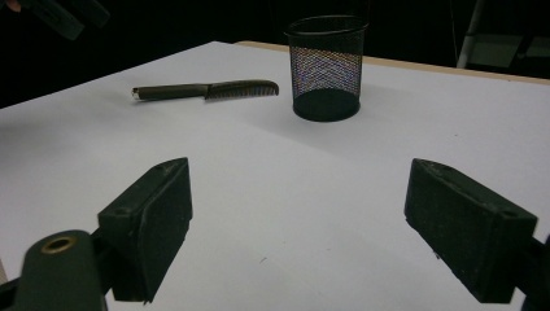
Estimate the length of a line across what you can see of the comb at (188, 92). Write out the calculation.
Actual size: about 21.1 cm
Endpoints: (134, 96), (276, 86)
Size in pixels = sqrt((276 - 134)^2 + (96 - 86)^2) = 142 px
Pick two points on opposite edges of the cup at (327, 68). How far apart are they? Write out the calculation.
Actual size: about 7.6 cm
Endpoints: (291, 68), (361, 68)
Size in pixels = 361 - 291 = 70 px
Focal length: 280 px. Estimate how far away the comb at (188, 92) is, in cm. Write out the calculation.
Depth = focal length * actual size / size in pixels = 280 * 21.1 / 142 = 41.6 cm
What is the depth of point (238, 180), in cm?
25.5
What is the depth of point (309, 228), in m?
0.205
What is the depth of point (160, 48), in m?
1.291
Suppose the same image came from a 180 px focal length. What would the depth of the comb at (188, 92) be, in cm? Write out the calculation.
Depth = focal length * actual size / size in pixels = 180 * 21.1 / 142 = 26.7 cm
